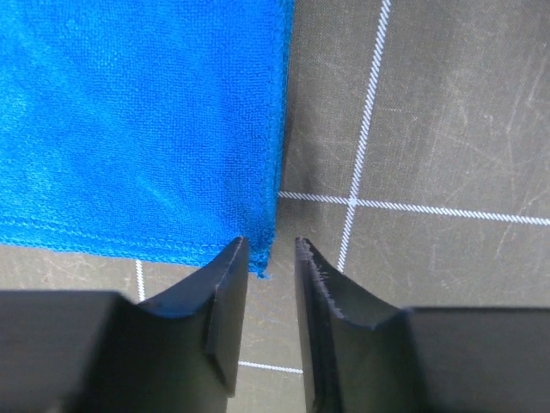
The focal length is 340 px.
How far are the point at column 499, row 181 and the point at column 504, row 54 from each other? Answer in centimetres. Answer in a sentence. I'd say 5.0cm.
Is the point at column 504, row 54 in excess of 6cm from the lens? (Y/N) Y
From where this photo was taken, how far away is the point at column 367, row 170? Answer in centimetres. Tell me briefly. 14.6cm from the camera.
